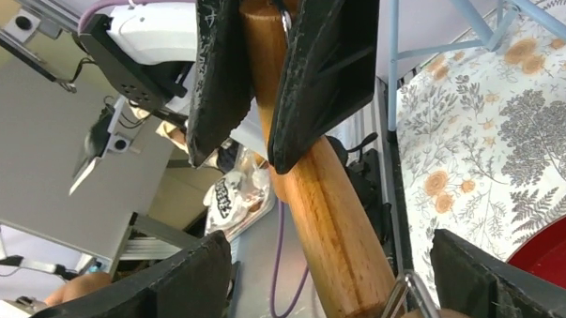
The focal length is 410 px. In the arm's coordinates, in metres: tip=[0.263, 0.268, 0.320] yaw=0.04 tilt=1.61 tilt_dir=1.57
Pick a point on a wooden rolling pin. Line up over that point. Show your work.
Wooden rolling pin: pixel (344, 254)
Spot straight below the gripper: (331, 236)
Offset right in the picture ≈ 0.016 m
Offset up in the picture ≈ -0.020 m
Picture right, in the arm's axes = (cos(yaw), sin(yaw)) = (cos(0.04), sin(0.04)) = (0.999, 0.040)
Picture up, in the arm's axes = (-sin(yaw), cos(yaw)) = (-0.040, 0.999)
Move = offset right × picture right + offset up × picture up = 0.016 × (0.999, 0.040) + (-0.020) × (-0.040, 0.999) = (0.017, -0.019) m
New position = tip + move = (0.263, 0.268) + (0.017, -0.019) = (0.280, 0.249) m
Distance to move = √(0.017² + (-0.019)²) = 0.025 m
Lined up already (within 0.02 m)? 0.025 ≥ 0.02, so no
